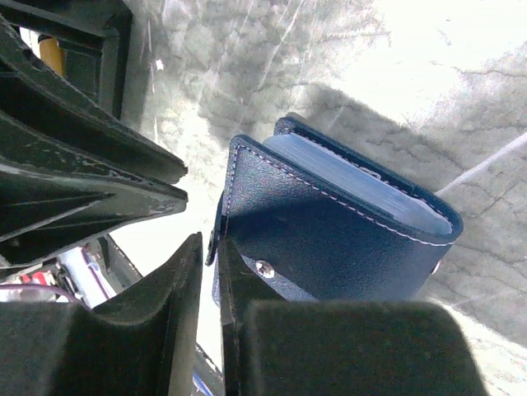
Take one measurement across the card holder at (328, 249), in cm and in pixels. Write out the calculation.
True size ≈ 7.4 cm
Edge pixels: (226, 179), (433, 271)
Size in the image = √((433 - 226)² + (271 - 179)²) = 227 px
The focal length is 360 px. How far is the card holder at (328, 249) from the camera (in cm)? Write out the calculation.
Depth = focal length · true size / size in the image = 360 · 7.4 / 227 = 11.7 cm
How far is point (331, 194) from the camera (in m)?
0.109
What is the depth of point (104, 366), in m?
0.041
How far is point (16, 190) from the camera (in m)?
0.133
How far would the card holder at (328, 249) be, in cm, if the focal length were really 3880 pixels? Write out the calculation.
Depth = focal length · true size / size in the image = 3880 · 7.4 / 227 = 126.5 cm
